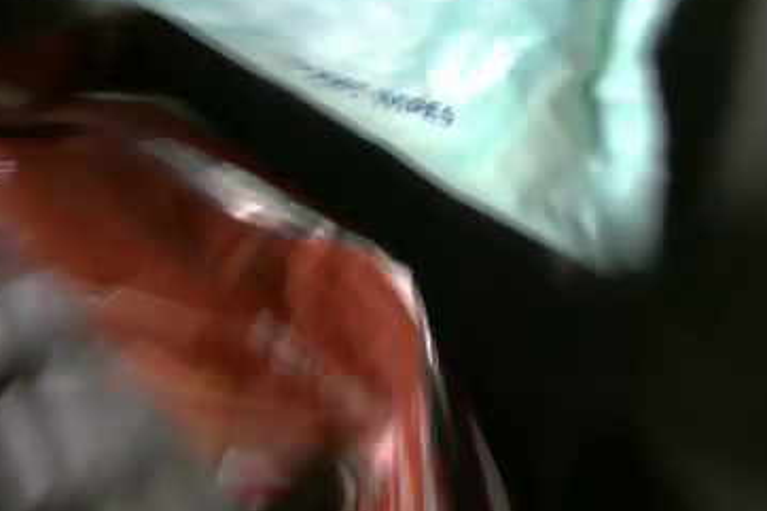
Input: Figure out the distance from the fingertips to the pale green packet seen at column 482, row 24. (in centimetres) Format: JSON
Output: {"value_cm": 6}
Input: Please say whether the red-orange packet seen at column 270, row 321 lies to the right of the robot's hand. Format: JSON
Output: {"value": false}
